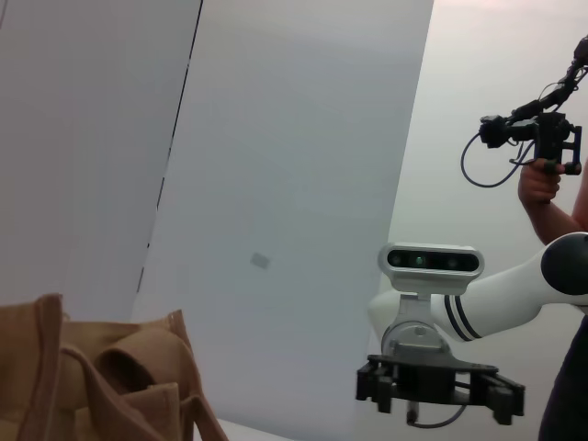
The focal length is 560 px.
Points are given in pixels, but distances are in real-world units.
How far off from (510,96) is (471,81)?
143 mm

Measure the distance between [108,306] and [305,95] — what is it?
0.50 metres

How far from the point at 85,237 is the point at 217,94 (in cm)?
36.7

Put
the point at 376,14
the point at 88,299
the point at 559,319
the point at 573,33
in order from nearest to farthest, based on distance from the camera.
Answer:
the point at 88,299 → the point at 376,14 → the point at 559,319 → the point at 573,33

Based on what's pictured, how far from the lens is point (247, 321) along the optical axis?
982 mm

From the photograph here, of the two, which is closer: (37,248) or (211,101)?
(37,248)

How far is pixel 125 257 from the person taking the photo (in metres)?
0.97

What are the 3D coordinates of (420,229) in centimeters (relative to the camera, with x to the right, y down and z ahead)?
(47.3, 2.2, 200.3)

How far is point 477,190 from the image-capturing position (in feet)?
6.47

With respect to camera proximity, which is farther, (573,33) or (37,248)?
(573,33)

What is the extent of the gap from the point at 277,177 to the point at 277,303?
223mm

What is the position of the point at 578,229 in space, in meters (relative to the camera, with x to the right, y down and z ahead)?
(0.480, 0.010, 0.934)

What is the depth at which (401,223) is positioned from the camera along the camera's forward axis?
2015 millimetres

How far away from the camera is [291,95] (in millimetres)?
1007

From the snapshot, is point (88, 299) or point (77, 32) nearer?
point (77, 32)

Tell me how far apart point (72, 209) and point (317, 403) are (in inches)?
19.77

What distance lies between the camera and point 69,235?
804 mm

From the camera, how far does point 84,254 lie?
0.85 metres

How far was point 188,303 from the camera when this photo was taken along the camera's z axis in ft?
3.30

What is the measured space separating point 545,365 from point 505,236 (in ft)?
1.86

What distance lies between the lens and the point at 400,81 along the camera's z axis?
3.173ft

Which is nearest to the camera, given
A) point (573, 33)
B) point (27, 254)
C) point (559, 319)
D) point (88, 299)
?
point (27, 254)

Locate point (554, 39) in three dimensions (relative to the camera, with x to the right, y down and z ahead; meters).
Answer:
(0.922, -0.635, 1.957)
